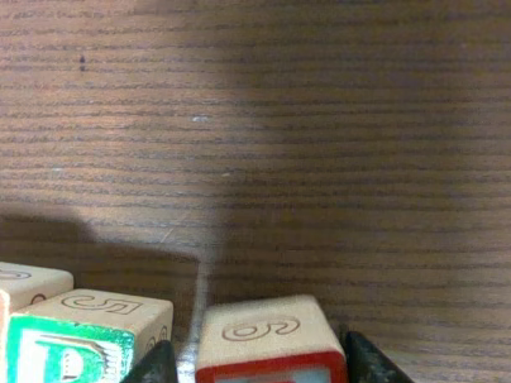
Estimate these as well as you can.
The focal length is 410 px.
<question>Which way, and how far, should the hand shift sideways to be centered on the cube at pixel (271, 359)?</question>
<answer>0.4 cm to the right</answer>
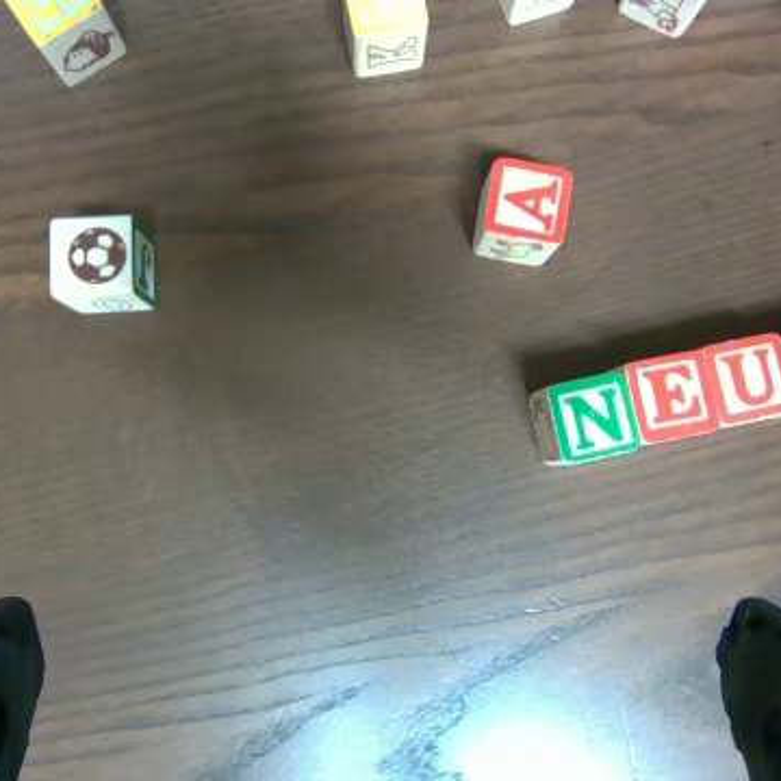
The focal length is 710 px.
<question>Which way, and how far, should the hand shift sideways to be centered on the block at pixel (526, 198)?</question>
<answer>5.6 cm to the right</answer>
